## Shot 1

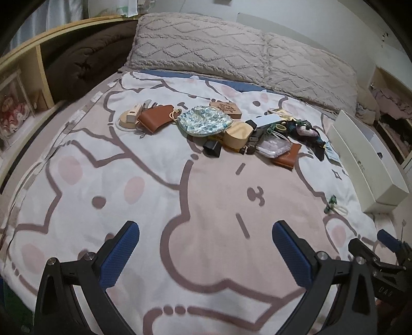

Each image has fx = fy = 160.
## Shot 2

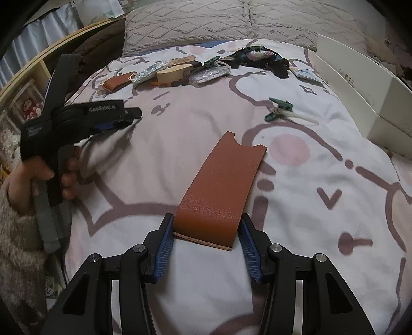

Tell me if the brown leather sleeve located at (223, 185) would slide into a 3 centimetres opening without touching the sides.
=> No
